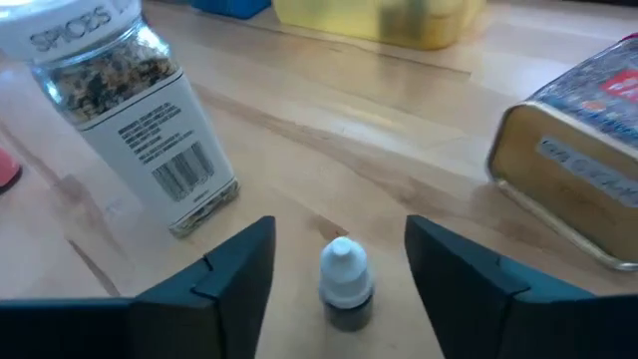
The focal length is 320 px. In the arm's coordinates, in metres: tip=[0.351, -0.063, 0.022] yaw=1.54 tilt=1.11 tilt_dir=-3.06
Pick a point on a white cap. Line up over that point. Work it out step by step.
White cap: pixel (346, 285)
Spot straight below the gripper: (360, 278)
Offset right in the image ≈ -0.001 m
Offset up in the image ≈ -0.018 m
Image right, in the arm's axes = (cos(yaw), sin(yaw)) = (cos(1.54), sin(1.54)) = (0.031, 1.000)
Image up, in the arm's axes = (-sin(yaw), cos(yaw)) = (-1.000, 0.031)
Move = offset right * image right + offset up * image up = -0.001 * (0.031, 1.000) + (-0.018) * (-1.000, 0.031) = (0.018, -0.002) m
New position = tip + move = (0.351, -0.063) + (0.018, -0.002) = (0.369, -0.065) m
Distance to move = sqrt(0.018^2 + (-0.002)^2) = 0.018 m
Lined up before the move (within 0.02 m)? 0.018 < 0.02, so yes
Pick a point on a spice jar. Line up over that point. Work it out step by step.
Spice jar: pixel (107, 71)
Spot straight below the gripper: (360, 278)
Offset right in the image ≈ -0.069 m
Offset up in the image ≈ 0.036 m
Image right, in the arm's axes = (cos(yaw), sin(yaw)) = (cos(1.54), sin(1.54)) = (0.031, 1.000)
Image up, in the arm's axes = (-sin(yaw), cos(yaw)) = (-1.000, 0.031)
Move = offset right * image right + offset up * image up = -0.069 * (0.031, 1.000) + 0.036 * (-1.000, 0.031) = (-0.038, -0.068) m
New position = tip + move = (0.351, -0.063) + (-0.038, -0.068) = (0.313, -0.131) m
Distance to move = sqrt((-0.038)^2 + (-0.068)^2) = 0.078 m
Lined up before the move (within 0.02 m)? 0.078 >= 0.02, so no
